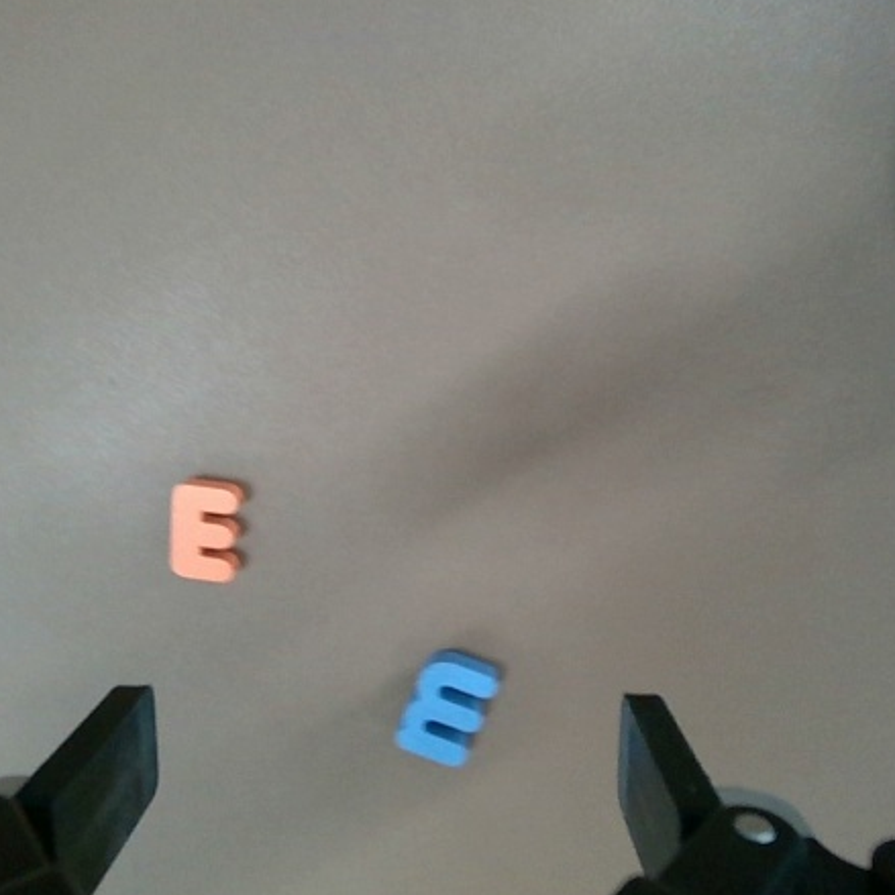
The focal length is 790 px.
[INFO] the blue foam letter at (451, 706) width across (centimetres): 2.5
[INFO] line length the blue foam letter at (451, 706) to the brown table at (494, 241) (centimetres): 14.8
